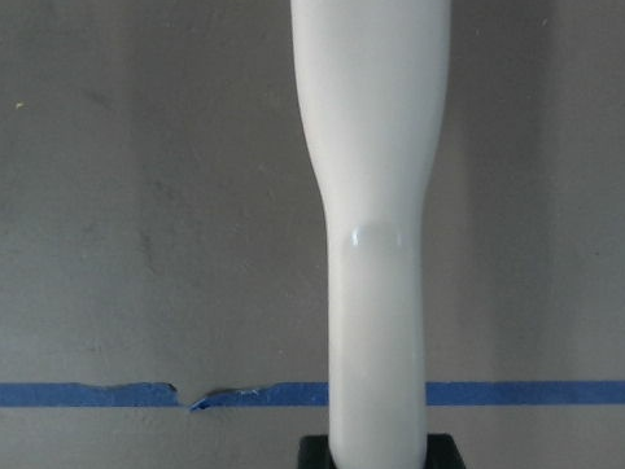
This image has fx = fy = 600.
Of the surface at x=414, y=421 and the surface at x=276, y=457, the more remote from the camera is the surface at x=276, y=457.
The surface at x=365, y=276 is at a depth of 5.9 in.
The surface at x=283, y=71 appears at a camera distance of 8.6 in.
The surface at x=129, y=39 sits 8.6 in from the camera.
